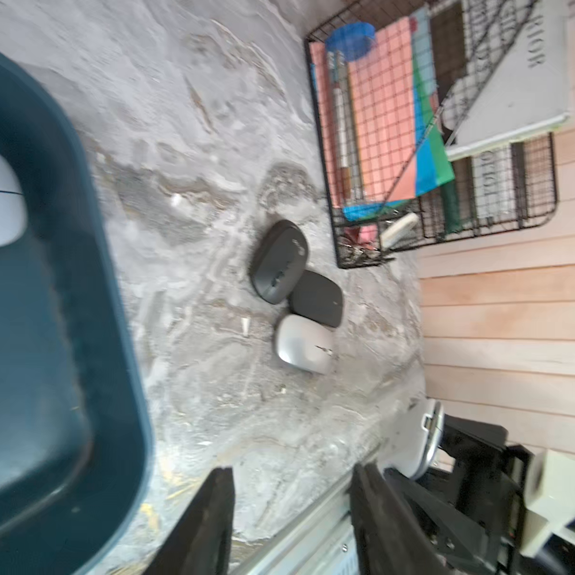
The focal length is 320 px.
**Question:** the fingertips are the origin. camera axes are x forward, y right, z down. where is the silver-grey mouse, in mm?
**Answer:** 281, 12, -2

